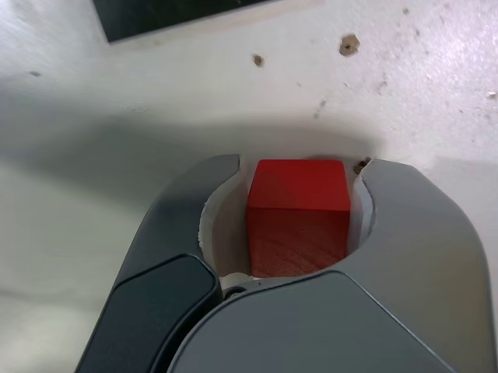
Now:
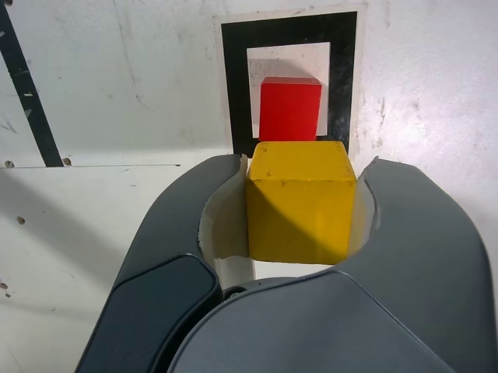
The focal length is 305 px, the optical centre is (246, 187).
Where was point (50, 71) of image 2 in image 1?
out of view
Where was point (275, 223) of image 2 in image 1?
moved
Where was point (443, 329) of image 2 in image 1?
on the gripper
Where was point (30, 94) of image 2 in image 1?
out of view
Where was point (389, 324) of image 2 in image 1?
on the gripper
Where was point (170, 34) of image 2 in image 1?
out of view
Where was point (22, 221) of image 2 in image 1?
out of view
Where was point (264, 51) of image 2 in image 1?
out of view
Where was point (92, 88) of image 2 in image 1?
out of view
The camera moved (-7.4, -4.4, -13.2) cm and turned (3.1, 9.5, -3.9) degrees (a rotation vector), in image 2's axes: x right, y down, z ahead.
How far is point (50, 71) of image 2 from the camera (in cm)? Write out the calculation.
Same point in image 1: out of view, so can't triangulate
Depth by eye: about 25.7 cm
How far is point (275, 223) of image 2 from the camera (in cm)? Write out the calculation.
Same point in image 1: it moved, so can't triangulate
Depth by eye: about 11.2 cm
